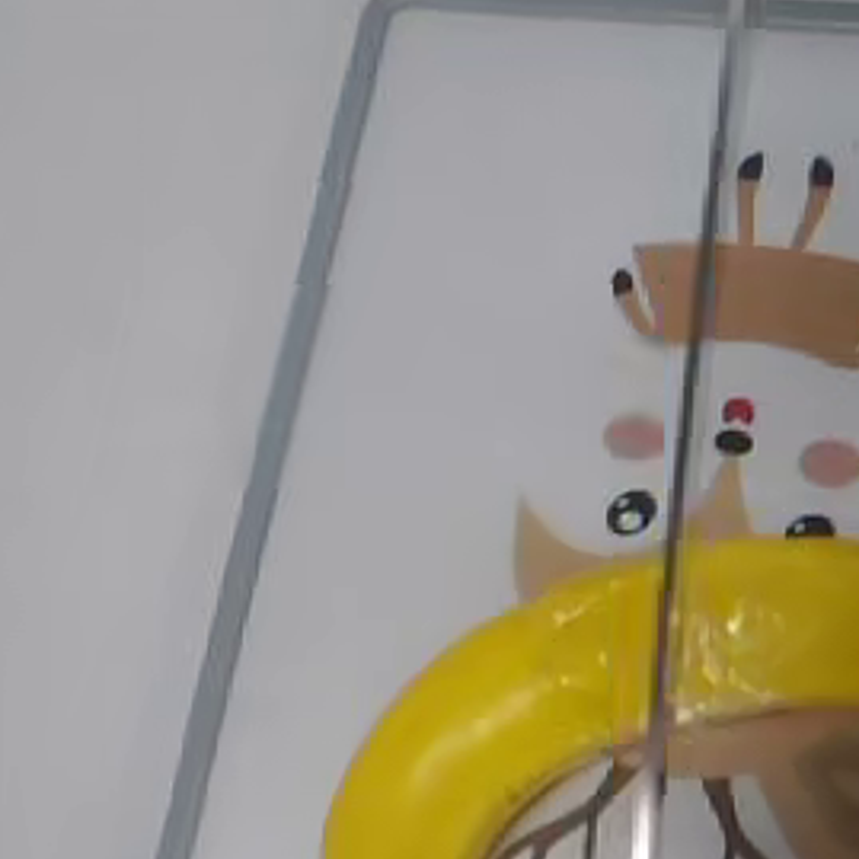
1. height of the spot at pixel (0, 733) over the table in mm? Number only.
0
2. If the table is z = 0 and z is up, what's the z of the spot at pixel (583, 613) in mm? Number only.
37
